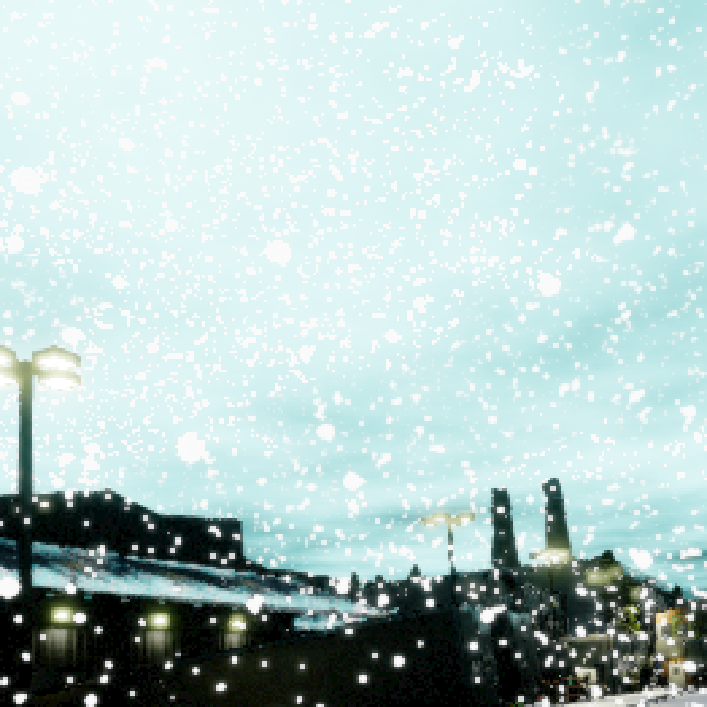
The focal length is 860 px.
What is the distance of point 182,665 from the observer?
25720mm

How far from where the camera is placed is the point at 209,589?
101 feet

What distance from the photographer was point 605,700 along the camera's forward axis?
182 ft

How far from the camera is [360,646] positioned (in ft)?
75.7

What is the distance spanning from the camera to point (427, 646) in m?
22.1

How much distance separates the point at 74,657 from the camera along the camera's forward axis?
30.4 meters
